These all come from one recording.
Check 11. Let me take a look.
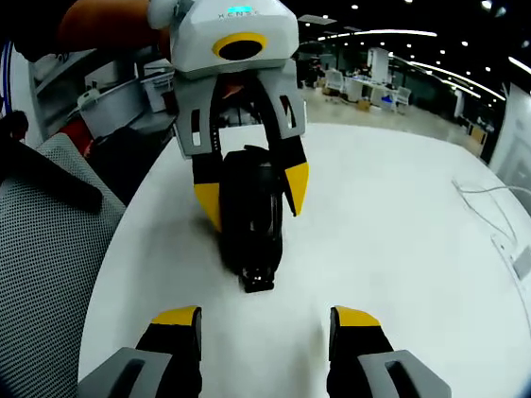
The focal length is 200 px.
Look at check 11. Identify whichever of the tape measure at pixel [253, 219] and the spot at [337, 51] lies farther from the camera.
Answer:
The spot at [337, 51].
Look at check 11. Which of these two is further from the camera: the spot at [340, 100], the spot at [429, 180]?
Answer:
The spot at [340, 100].
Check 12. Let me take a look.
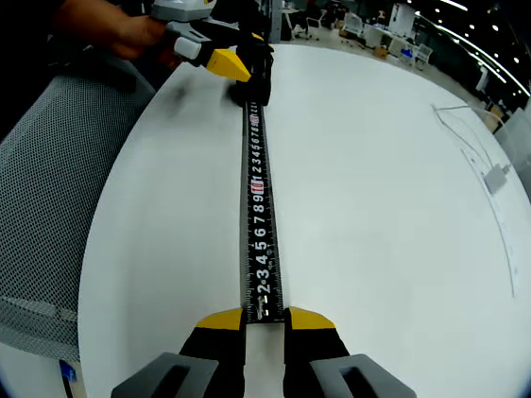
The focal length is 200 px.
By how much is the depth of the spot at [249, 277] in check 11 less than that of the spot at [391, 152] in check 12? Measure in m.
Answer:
0.05 metres.
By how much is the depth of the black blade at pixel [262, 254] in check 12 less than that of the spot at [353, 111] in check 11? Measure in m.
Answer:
3.11 metres.
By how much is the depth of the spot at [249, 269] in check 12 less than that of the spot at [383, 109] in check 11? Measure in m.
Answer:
3.48 metres.
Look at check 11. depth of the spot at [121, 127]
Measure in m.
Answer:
0.89 metres.
